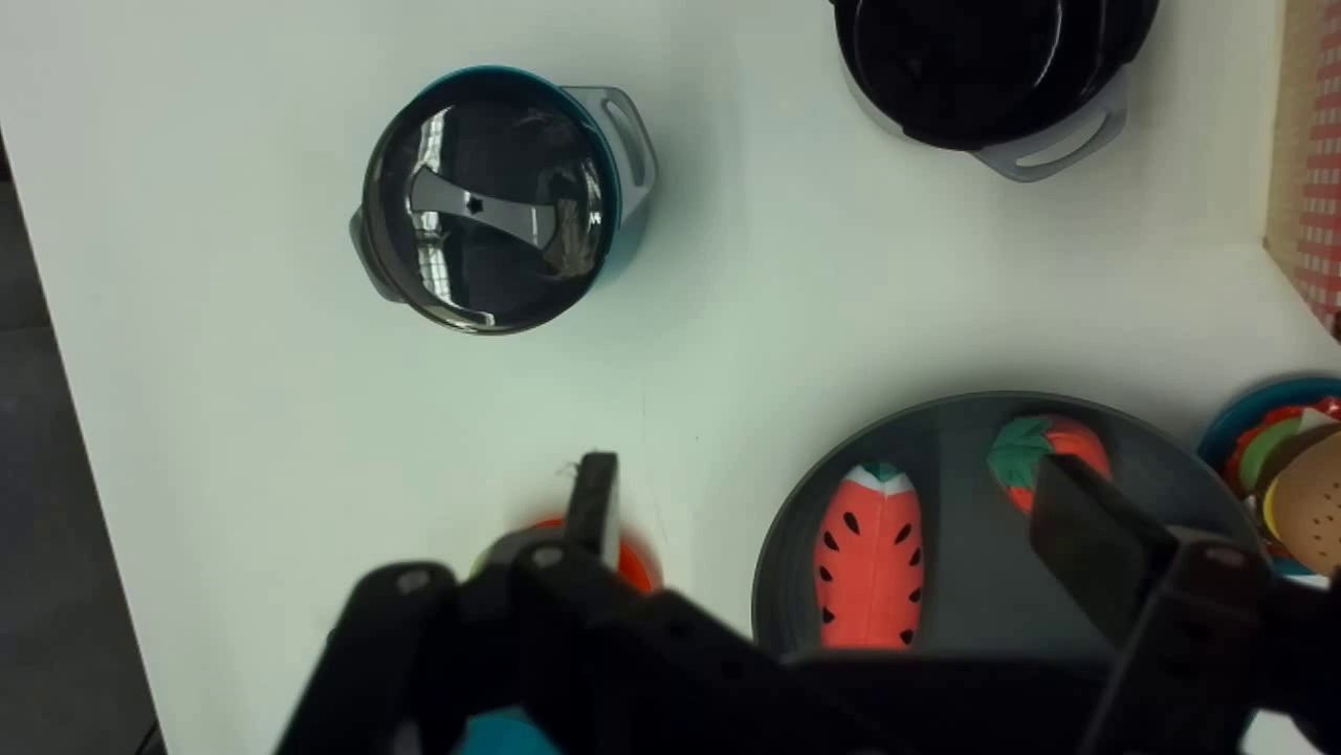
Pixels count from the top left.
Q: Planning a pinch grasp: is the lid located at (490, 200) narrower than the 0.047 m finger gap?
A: no
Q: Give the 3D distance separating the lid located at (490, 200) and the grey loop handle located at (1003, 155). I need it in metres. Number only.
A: 0.207
